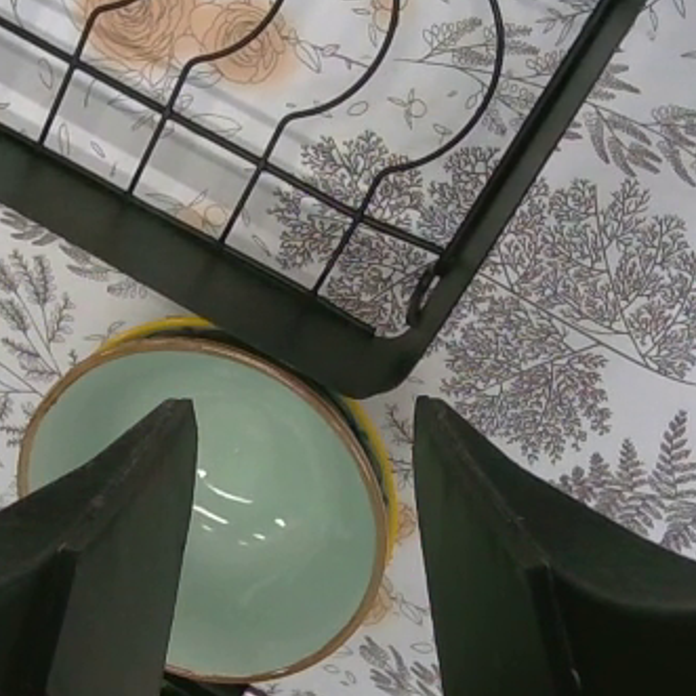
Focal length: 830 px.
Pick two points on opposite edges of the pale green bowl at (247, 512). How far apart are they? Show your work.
Actual size ≈ 11.8 cm
Edges: (103, 348), (348, 639)
Size in the image = √((348 - 103)² + (639 - 348)²) = 380 px
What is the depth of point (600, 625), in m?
0.053
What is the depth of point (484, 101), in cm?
25.6
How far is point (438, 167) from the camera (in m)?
0.278
